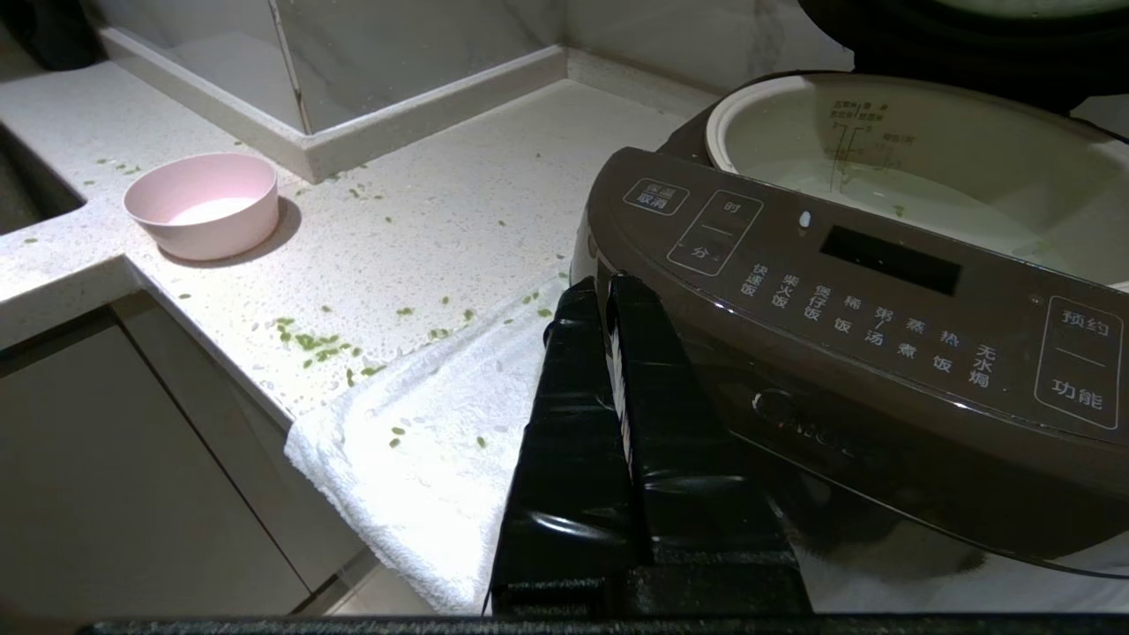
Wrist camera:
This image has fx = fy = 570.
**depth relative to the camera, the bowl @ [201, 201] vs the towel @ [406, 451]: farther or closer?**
Farther

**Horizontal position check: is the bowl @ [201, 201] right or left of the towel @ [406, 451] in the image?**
Left

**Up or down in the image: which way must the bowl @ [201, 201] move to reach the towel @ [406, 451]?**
Down

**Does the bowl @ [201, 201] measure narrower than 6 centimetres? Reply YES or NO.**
NO

